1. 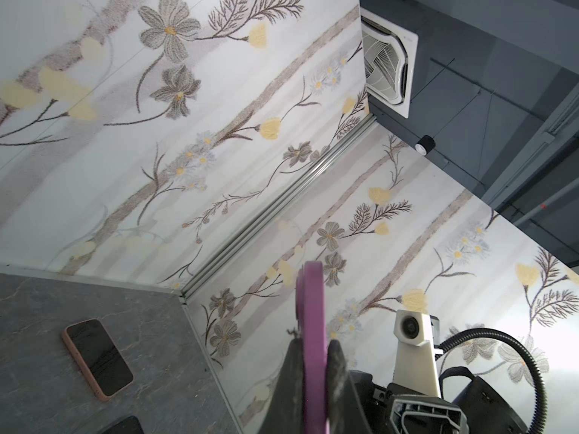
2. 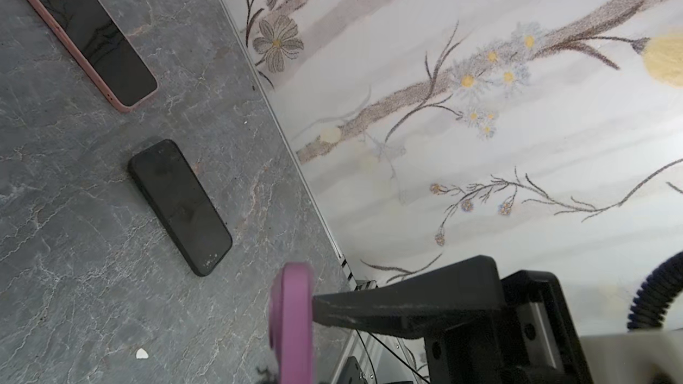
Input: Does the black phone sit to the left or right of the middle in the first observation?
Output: Left.
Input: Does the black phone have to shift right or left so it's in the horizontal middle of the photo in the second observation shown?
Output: Right.
